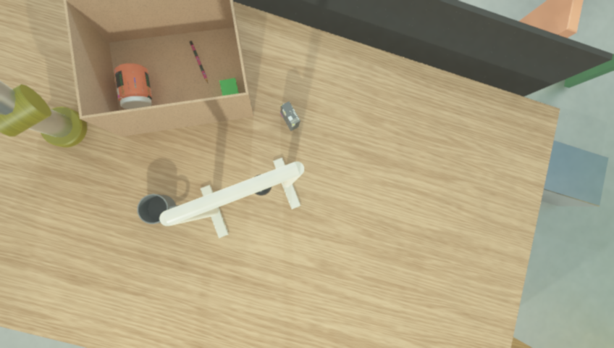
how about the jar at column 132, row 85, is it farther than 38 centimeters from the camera yes
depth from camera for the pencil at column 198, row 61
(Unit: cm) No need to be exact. around 105 centimeters
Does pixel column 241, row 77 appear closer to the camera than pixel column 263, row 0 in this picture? yes
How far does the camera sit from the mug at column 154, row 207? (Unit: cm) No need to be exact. around 101 centimeters
